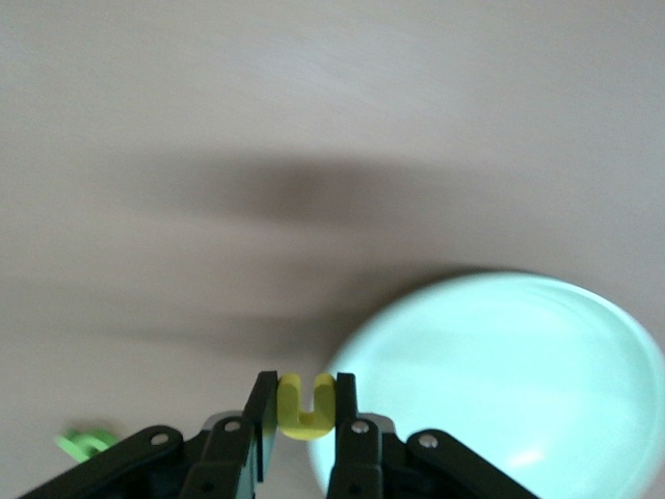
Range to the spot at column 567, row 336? 9.0 inches
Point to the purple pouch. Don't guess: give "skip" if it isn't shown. skip
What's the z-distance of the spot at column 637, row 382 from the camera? 8.9 inches
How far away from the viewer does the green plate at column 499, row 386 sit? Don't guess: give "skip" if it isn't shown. 9.5 inches
